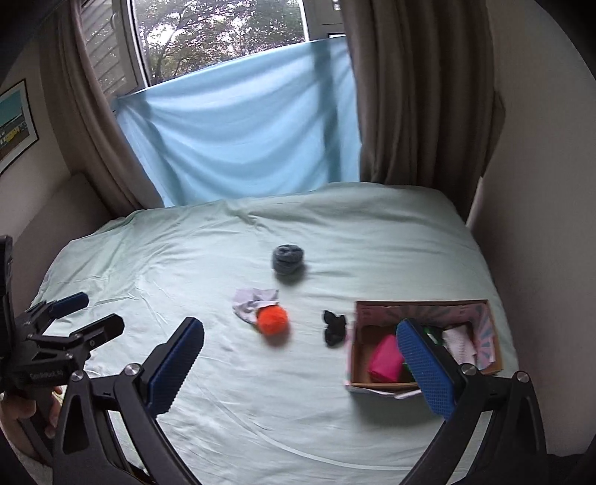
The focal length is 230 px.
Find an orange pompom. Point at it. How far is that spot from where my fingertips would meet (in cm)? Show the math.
Where the fingertips would meet: pixel (299, 317), depth ≈ 12.9 cm
Orange pompom: pixel (273, 319), depth ≈ 49.1 cm
Ahead = object depth - fingertip depth = 49.1 - 12.9 = 36.2 cm
Right of the fingertips ≈ -5.5 cm
Down from the fingertips ≈ 10.6 cm
Total distance = √(ahead² + right² + down²) = √(36.2² + (-5.5)² + 10.6²) = 38.1 cm
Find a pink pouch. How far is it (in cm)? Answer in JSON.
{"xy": [385, 360], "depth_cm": 38.2}
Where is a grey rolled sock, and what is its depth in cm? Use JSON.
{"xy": [287, 258], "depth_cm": 59.2}
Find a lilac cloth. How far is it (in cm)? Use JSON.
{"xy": [253, 299], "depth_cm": 58.8}
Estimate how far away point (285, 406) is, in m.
0.39
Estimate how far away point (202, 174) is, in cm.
109.6
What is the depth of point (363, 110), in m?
0.64
